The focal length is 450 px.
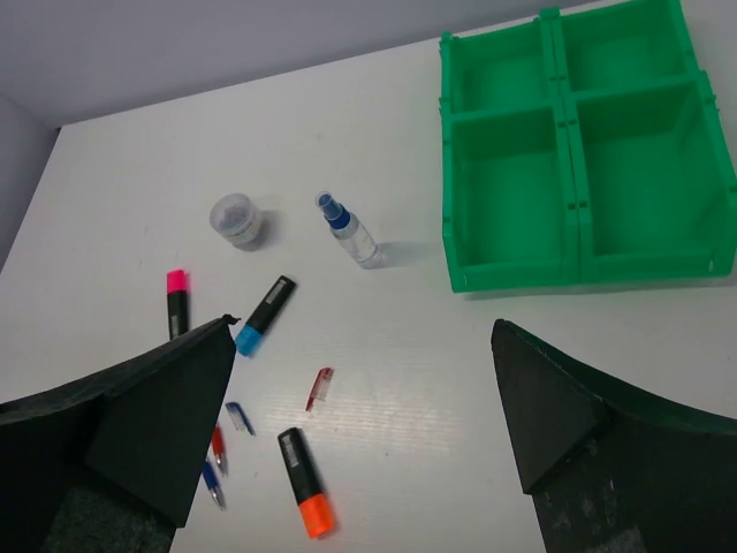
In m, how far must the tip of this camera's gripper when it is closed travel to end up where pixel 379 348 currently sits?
0.344

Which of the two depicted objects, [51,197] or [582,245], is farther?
[51,197]

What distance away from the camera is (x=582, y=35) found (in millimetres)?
539

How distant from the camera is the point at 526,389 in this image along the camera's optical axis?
0.377 feet

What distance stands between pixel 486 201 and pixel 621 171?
5.53 inches

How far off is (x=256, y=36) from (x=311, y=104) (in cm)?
13.6

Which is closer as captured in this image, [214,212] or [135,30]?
[214,212]

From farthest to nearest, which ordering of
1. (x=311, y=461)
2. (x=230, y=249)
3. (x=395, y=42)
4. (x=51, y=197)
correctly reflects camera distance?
(x=51, y=197)
(x=395, y=42)
(x=230, y=249)
(x=311, y=461)

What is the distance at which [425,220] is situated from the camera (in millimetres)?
530

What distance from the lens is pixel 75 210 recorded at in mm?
751

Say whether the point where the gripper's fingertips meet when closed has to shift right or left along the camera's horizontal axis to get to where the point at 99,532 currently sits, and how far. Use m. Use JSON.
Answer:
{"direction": "left", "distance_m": 0.045}

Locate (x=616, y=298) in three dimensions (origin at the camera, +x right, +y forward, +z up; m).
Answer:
(0.228, 0.430, -0.025)

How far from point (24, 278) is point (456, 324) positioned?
2.310 ft

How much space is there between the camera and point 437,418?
0.440 meters

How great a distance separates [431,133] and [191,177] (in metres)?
0.372

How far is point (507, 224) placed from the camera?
19.29 inches

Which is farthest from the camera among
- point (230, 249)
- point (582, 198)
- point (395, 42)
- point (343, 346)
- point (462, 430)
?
point (395, 42)

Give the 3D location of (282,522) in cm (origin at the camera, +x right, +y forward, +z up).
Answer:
(-9.6, 44.8, -24.9)

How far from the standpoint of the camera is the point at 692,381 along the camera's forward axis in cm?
38.4

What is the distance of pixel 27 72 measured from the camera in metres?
0.770

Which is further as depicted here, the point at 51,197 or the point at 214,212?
the point at 51,197

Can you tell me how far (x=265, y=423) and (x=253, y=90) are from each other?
517 millimetres

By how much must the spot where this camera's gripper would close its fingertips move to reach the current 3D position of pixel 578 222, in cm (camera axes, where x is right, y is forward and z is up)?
(17.9, 24.1, 6.3)

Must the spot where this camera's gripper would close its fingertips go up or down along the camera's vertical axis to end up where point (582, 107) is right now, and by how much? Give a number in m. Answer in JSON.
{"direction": "up", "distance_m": 0.181}

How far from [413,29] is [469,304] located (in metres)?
0.425

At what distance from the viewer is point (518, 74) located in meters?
0.562

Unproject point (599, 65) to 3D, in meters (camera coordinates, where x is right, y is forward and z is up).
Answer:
(0.262, 0.531, 0.247)
